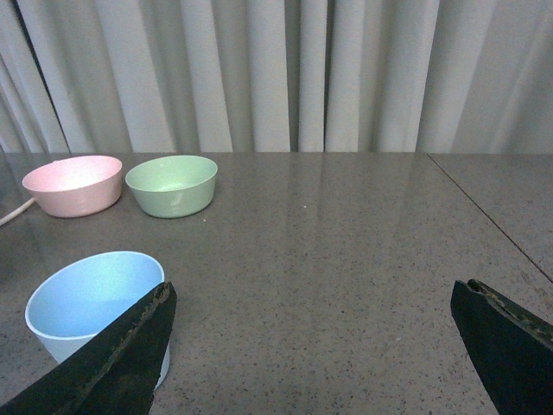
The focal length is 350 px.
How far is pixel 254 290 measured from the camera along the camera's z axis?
1.041ft

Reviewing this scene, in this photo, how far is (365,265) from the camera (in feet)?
1.135

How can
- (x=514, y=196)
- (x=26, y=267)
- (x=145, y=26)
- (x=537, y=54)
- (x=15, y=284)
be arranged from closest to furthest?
1. (x=15, y=284)
2. (x=26, y=267)
3. (x=514, y=196)
4. (x=145, y=26)
5. (x=537, y=54)

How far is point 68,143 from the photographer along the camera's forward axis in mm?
636

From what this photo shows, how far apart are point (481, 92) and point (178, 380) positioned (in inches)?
25.70

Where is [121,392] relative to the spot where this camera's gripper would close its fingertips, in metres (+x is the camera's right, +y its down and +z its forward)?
(-0.041, 0.016, -0.029)

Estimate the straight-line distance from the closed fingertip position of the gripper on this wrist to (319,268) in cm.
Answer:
24.8

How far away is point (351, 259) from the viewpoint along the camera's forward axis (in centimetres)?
35.5

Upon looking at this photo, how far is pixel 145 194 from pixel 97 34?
1.104 feet

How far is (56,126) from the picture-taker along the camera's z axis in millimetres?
622

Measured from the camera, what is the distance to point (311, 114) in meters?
0.609

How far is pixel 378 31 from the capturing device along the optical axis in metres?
0.554

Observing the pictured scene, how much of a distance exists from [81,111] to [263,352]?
573 mm

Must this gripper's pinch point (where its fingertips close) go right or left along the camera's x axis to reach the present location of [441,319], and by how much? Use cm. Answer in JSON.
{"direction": "right", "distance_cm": 12.9}

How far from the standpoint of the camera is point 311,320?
0.933 feet

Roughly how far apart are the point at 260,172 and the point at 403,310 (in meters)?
0.323

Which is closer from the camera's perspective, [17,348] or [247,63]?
[17,348]

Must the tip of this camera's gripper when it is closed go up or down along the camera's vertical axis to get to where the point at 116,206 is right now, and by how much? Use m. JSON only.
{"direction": "up", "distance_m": 0.030}

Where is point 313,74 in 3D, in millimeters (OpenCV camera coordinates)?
(60, -228, 570)

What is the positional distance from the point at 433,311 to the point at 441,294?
0.086ft

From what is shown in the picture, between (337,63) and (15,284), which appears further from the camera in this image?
(337,63)

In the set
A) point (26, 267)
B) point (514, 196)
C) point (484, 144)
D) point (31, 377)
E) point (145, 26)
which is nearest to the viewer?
point (31, 377)

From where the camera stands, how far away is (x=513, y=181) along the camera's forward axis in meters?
0.517

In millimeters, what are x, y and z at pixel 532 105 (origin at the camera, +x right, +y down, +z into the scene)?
(462, -193, 616)

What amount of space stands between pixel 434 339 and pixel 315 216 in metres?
0.205

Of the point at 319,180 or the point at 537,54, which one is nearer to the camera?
the point at 319,180

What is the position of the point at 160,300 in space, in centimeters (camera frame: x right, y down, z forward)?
(-3.0, 2.3, 8.9)
